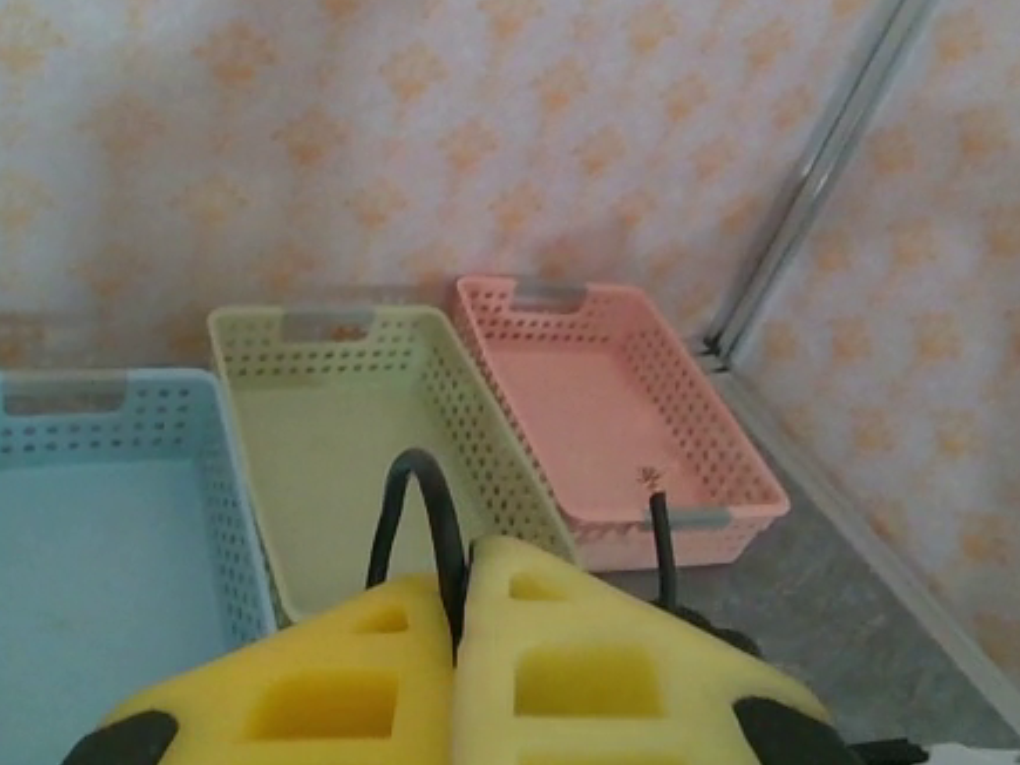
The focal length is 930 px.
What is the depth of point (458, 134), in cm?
78.3
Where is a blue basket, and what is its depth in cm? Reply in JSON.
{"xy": [59, 559], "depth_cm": 60.4}
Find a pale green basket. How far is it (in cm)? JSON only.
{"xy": [334, 393], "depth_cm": 81.1}
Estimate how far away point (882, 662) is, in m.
0.730
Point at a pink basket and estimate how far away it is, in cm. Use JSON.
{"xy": [615, 411], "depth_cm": 89.8}
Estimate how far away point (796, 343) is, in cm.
102.5
